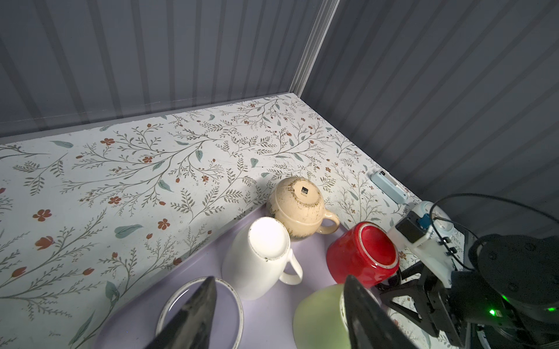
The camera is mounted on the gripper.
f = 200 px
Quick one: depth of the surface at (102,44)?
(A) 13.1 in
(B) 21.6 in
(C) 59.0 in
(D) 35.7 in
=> A
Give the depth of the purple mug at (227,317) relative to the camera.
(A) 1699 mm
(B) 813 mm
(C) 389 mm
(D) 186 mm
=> D
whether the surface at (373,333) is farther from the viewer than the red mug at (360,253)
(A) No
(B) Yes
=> A
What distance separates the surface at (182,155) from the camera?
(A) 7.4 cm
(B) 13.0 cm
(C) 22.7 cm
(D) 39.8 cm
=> D
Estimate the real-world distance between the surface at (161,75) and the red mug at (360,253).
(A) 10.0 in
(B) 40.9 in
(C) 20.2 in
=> C
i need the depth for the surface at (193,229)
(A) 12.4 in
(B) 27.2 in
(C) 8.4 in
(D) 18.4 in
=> A
